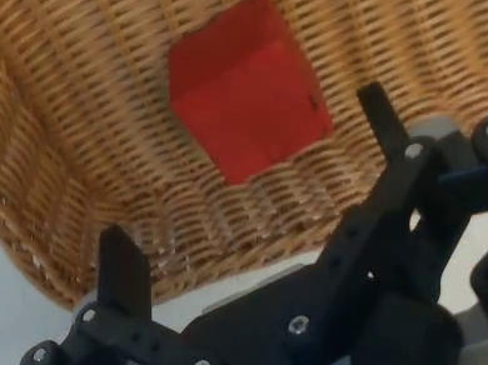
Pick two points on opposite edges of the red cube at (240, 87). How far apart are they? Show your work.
Actual size ≈ 7.0 cm
Endpoints: (205, 26), (284, 161)
Size in the image = √((284 - 205)² + (161 - 26)²) = 156 px
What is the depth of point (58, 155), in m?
0.380
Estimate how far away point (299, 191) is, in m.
0.366
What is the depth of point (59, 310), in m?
0.467
